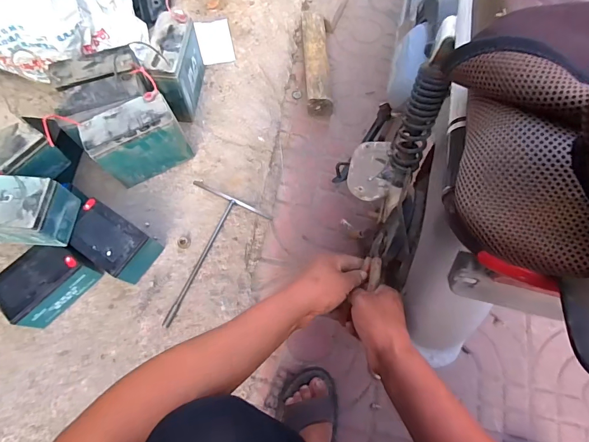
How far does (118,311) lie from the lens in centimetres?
73.7

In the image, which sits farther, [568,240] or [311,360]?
[311,360]

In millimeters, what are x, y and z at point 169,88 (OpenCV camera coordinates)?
(-277, -293, 806)

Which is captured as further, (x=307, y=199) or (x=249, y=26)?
(x=249, y=26)

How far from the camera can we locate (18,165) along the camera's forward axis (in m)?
0.663

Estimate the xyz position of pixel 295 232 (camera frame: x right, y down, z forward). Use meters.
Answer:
(0.003, 0.027, 0.850)

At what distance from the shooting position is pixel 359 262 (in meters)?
0.538

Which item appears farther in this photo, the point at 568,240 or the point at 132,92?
the point at 132,92

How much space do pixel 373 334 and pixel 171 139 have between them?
0.587 meters

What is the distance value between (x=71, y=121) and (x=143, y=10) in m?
0.494

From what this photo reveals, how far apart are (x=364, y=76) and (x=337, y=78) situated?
0.266 feet

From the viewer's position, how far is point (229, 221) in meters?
0.813

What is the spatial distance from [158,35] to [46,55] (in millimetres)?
277

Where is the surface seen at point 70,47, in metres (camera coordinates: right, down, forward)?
(-0.509, -0.395, 0.825)

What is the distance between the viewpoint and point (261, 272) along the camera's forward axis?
2.664ft

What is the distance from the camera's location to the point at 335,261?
500 millimetres

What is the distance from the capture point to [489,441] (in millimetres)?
336

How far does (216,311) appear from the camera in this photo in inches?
29.21

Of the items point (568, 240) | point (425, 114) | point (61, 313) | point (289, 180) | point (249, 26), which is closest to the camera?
point (568, 240)

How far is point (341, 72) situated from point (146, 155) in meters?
0.592

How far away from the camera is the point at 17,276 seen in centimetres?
66.3

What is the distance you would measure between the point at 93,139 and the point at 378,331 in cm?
62.6

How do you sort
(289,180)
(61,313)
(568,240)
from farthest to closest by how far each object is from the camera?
1. (289,180)
2. (61,313)
3. (568,240)
